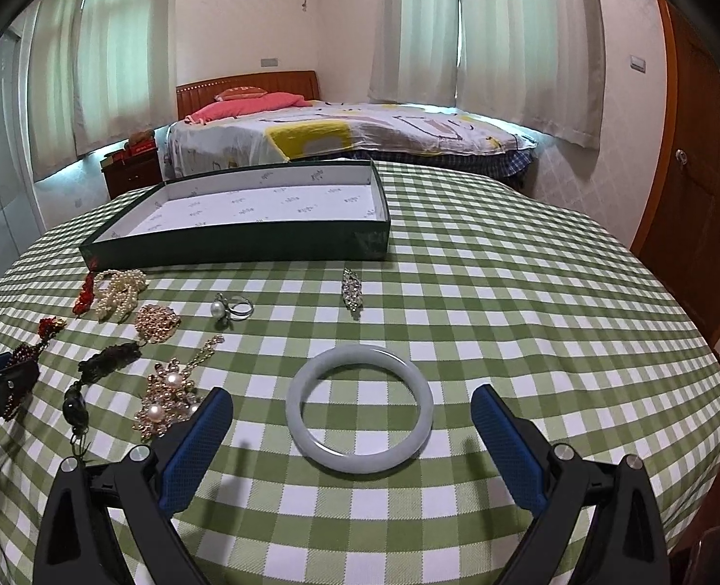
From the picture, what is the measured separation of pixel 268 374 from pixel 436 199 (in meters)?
0.312

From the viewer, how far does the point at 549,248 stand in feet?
0.917

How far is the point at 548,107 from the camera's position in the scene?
106.4 centimetres

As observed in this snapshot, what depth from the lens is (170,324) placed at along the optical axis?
0.562ft

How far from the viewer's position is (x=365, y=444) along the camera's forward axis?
118mm

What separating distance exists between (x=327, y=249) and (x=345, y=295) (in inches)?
1.95

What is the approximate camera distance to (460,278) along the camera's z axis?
22.3cm

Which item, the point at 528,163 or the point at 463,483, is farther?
the point at 528,163

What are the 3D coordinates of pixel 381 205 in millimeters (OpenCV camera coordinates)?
(21, -83, 273)

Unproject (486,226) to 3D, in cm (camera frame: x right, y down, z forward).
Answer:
(14.2, -7.6, 30.6)

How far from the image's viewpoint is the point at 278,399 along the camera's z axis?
0.135 metres

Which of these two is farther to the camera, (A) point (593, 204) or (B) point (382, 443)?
(A) point (593, 204)

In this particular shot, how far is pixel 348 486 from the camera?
0.102 meters

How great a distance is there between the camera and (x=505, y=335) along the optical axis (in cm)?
17.4

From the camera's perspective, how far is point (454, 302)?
198 millimetres

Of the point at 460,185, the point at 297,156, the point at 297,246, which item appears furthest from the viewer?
the point at 297,156

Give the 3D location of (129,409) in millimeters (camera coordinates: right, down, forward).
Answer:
(-128, 63, 117)

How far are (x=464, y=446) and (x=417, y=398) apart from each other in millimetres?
34

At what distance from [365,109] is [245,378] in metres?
1.516

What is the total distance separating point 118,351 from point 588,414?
0.289 metres

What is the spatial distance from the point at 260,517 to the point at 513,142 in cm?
159.0

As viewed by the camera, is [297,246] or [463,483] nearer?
[463,483]

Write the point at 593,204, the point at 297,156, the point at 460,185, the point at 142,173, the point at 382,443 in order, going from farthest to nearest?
the point at 142,173
the point at 593,204
the point at 297,156
the point at 460,185
the point at 382,443
